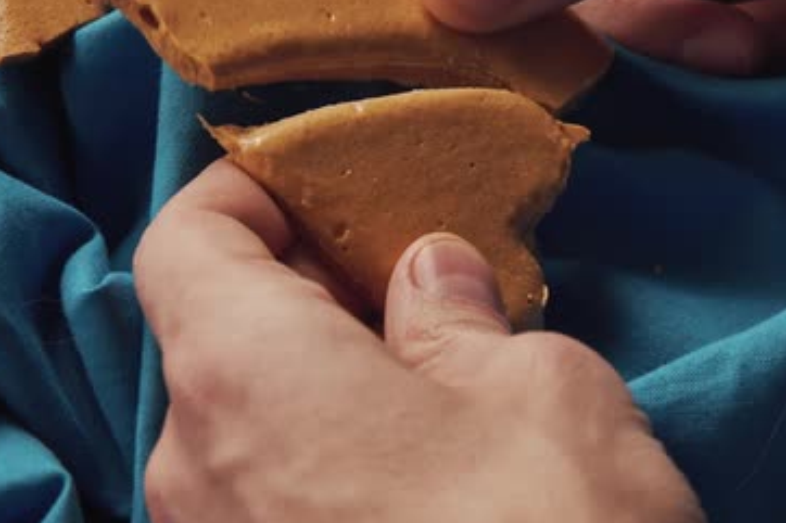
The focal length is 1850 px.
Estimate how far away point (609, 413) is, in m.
0.260
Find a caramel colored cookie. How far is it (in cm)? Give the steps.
Location: (415, 181)
Opposite edges: (229, 155), (554, 194)
Span in pixels = sqrt((554 - 229)^2 + (194 - 155)^2) = 327 px
Real span: about 5.4 cm
Distance from the camera = focal length * real span / span in pixels = 1850 * 5.4 / 327 = 30.6 cm
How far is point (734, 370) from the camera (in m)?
0.295
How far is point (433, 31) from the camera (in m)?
0.326
